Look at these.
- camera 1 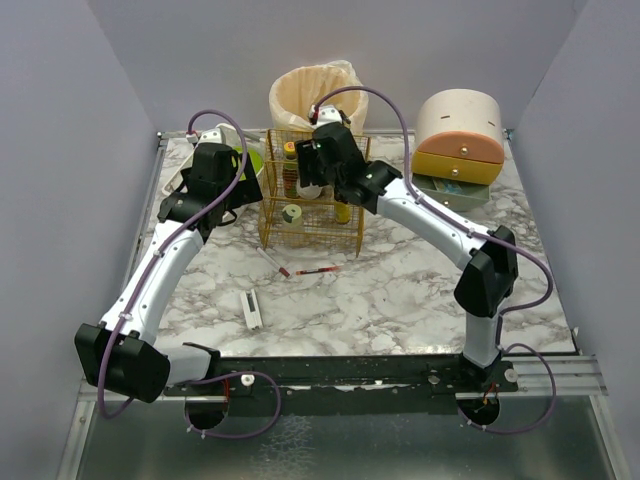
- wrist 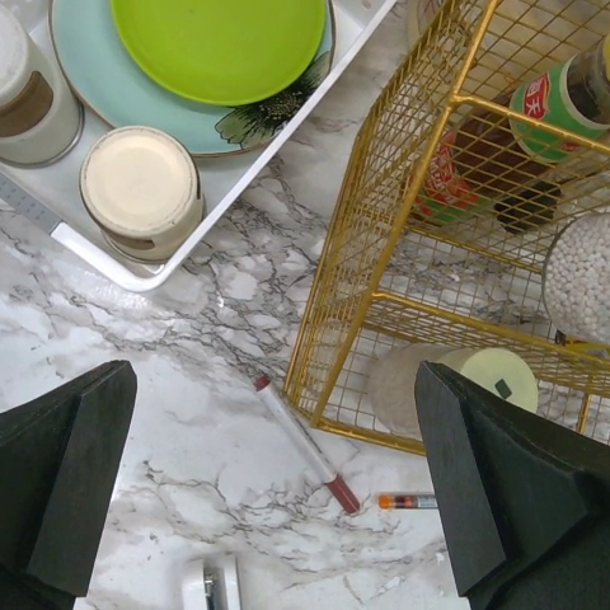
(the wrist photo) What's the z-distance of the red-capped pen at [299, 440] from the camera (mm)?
369 millimetres
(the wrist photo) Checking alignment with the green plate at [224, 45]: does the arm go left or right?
Left
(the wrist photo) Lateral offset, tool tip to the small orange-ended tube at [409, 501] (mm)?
Right 94 millimetres
